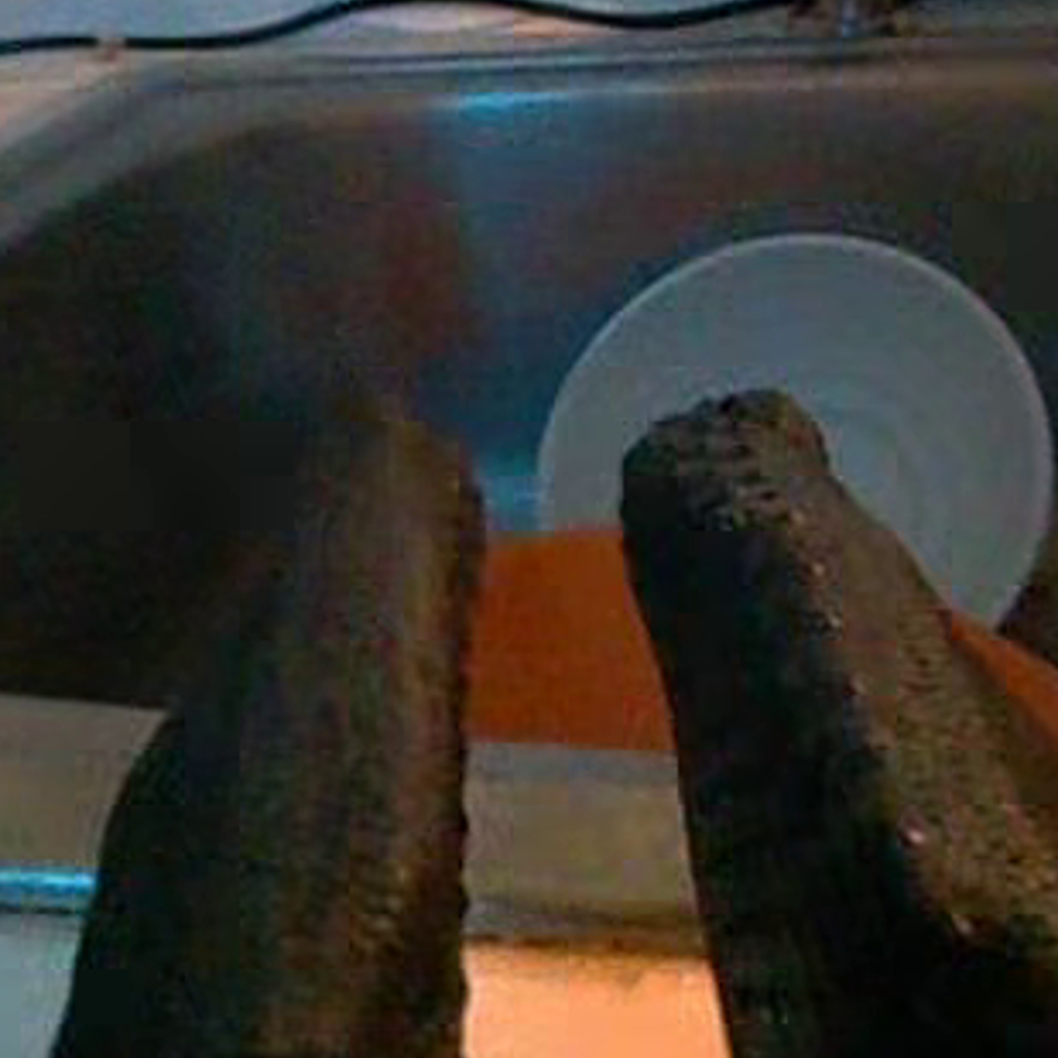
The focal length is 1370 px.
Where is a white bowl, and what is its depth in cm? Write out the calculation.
Position in the image: (919, 385)
Opposite edges: (579, 358), (1052, 456)
Span in the image = √((1052 - 579)² + (456 - 358)²) = 483 px
True span ≈ 15.6 cm
Distance from the camera = focal length · true span / span in the image = 1370 · 15.6 / 483 = 44.2 cm
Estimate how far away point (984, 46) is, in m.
0.48
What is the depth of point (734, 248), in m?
0.47
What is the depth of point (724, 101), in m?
0.49
